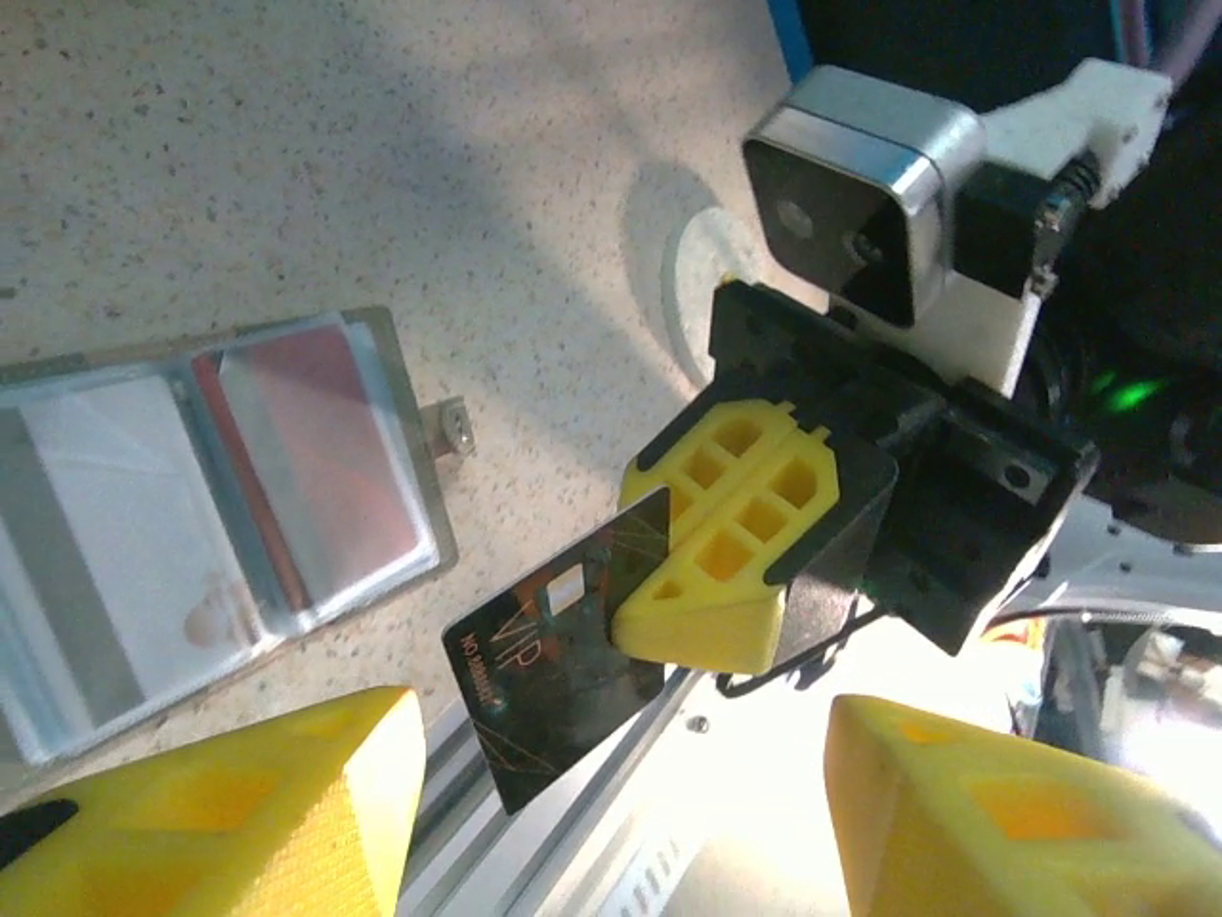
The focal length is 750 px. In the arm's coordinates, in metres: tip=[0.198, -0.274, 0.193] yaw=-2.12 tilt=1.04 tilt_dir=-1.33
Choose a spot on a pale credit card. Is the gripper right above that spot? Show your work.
Pale credit card: pixel (98, 516)
Going straight down, the gripper lands at: (144, 652)
Gap right in the image ≈ -0.015 m
Gap up in the image ≈ 0.036 m
Image right, in the arm's axes = (cos(yaw), sin(yaw)) = (cos(-2.12), sin(-2.12)) = (-0.522, -0.853)
Image up, in the arm's axes = (-sin(yaw), cos(yaw)) = (0.853, -0.522)
Move = gap right × image right + gap up × image up = -0.015 × (-0.522, -0.853) + 0.036 × (0.853, -0.522) = (0.039, -0.006) m
Target = tip + move = (0.198, -0.274) + (0.039, -0.006) = (0.237, -0.280) m
Distance to move = √(0.039² + (-0.006)²) = 0.039 m
Lined up (within 0.02 m)? 0.039 ≥ 0.02, so no
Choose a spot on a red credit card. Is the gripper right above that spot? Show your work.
Red credit card: pixel (323, 459)
Going straight down, the gripper lands at: (144, 652)
Gap right in the image ≈ 0.046 m
Gap up in the image ≈ 0.060 m
Image right, in the arm's axes = (cos(yaw), sin(yaw)) = (cos(-2.12), sin(-2.12)) = (-0.522, -0.853)
Image up, in the arm's axes = (-sin(yaw), cos(yaw)) = (0.853, -0.522)
Move = gap right × image right + gap up × image up = 0.046 × (-0.522, -0.853) + 0.060 × (0.853, -0.522) = (0.027, -0.071) m
Target = tip + move = (0.198, -0.274) + (0.027, -0.071) = (0.225, -0.345) m
Distance to move = √(0.027² + (-0.071)²) = 0.076 m
Lined up (within 0.02 m)? 0.076 ≥ 0.02, so no
